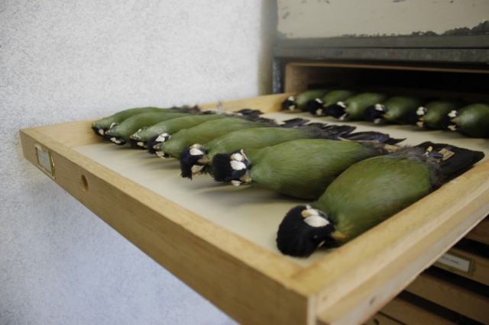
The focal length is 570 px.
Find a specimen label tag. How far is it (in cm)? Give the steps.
Pixel: (456, 263)
Endpoints: (438, 259), (473, 268)
Size in the image = √((473 - 438)² + (268 - 259)²) = 36 px
Actual size ≈ 7.7 cm
Distance from the camera = focal length · actual size / size in the image = 570 · 7.7 / 36 = 121.9 cm
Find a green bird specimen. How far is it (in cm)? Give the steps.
Pixel: (370, 196)
Endpoints: (276, 243), (480, 152)
Size in the image = √((480 - 276)² + (243 - 152)²) = 223 px
Actual size ≈ 28.6 cm
Distance from the camera = focal length · actual size / size in the image = 570 · 28.6 / 223 = 73.1 cm
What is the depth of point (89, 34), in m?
1.299
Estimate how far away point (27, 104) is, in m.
1.219
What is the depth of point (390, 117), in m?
1.380
